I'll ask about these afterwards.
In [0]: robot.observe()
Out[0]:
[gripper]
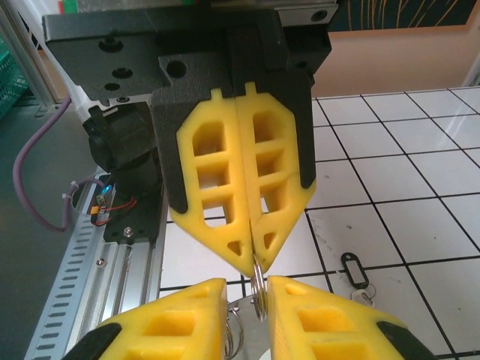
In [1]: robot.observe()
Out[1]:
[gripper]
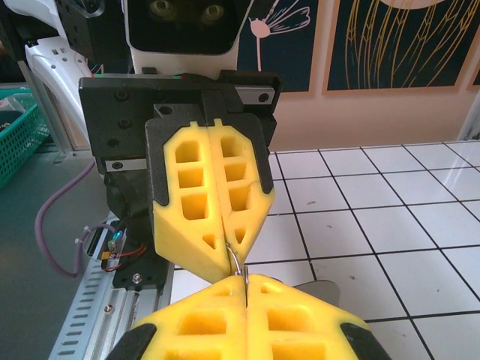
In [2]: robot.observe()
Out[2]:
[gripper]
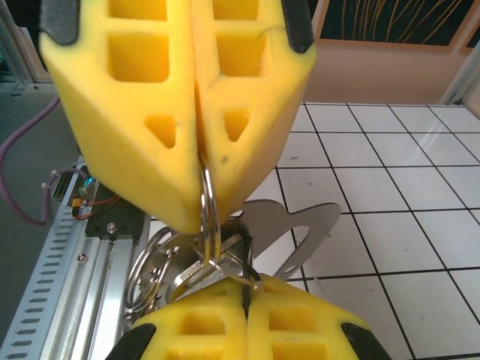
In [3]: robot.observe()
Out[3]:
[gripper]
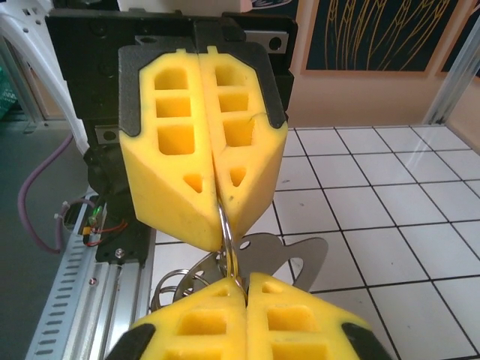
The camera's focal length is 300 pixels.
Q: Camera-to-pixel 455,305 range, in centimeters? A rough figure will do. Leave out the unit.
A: 40
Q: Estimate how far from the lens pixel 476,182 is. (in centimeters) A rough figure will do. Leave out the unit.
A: 59
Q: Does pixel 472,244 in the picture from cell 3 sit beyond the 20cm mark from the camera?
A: Yes.
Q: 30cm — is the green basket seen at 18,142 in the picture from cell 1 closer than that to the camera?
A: No.
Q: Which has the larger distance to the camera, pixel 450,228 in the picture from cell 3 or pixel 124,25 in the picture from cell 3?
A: pixel 450,228 in the picture from cell 3
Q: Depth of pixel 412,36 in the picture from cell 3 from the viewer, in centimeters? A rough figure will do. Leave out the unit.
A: 67
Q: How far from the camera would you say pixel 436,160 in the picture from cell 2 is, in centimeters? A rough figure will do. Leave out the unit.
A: 55
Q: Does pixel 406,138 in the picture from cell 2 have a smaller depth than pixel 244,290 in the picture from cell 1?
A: No.
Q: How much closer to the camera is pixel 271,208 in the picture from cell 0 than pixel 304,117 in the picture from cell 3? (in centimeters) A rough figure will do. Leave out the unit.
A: 65
